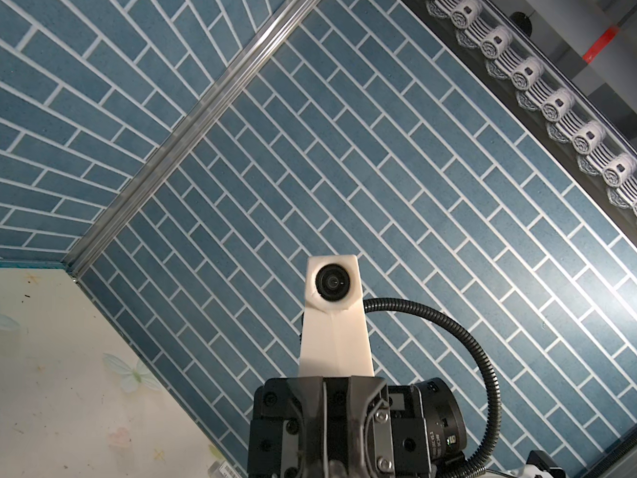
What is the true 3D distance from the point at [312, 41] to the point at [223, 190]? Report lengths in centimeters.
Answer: 34.2 cm
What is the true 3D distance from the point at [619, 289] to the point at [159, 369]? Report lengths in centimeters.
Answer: 94.0 cm
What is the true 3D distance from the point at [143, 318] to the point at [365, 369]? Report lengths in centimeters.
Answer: 66.9 cm
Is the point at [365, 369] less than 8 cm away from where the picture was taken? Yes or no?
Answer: No
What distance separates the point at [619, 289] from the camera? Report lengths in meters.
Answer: 0.614 m
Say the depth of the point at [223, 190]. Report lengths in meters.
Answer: 0.714 m
